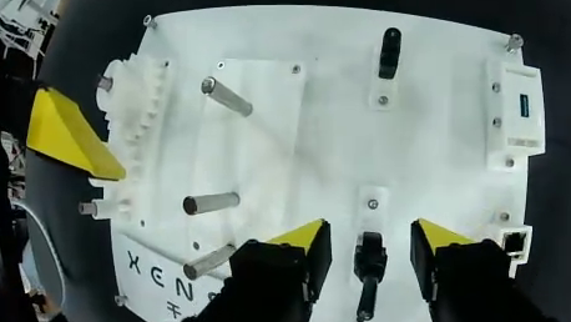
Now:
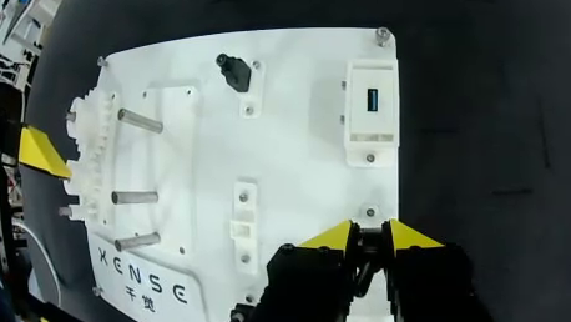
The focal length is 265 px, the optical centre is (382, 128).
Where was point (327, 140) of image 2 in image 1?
[464, 141]
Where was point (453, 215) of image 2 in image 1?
[556, 217]
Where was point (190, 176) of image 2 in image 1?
[292, 174]
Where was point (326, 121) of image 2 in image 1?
[462, 121]
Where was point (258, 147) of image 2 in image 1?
[392, 144]
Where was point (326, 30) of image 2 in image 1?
[458, 27]
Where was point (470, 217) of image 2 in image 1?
[567, 219]
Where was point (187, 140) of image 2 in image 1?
[290, 129]
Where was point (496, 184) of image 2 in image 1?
out of view
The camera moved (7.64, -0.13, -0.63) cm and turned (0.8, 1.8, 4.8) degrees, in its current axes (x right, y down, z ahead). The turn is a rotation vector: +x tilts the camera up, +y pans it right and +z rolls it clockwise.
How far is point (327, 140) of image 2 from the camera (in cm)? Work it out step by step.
Match in image 1: (464, 141)
Lens distortion: small
With the camera's turn undone = (464, 141) rotated by (-0.8, -1.8, -4.8) degrees = (456, 138)
Disparity in x = 456 − 327 = 129 px
Pixels from centre = 456 − 382 = 74 px
Depth = (focal length × move right − pixels from centre × move ahead) / disparity = (265 × 7.64 − 74 × (-0.63)) / 129 = (2024.6 − (-46.62)) / 129 = 2071.22 / 129 = 16.1 cm
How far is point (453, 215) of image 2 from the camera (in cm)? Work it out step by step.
Match in image 1: (556, 217)
Lens distortion: too large to triangulate
Estimated depth ≈ 15.7 cm
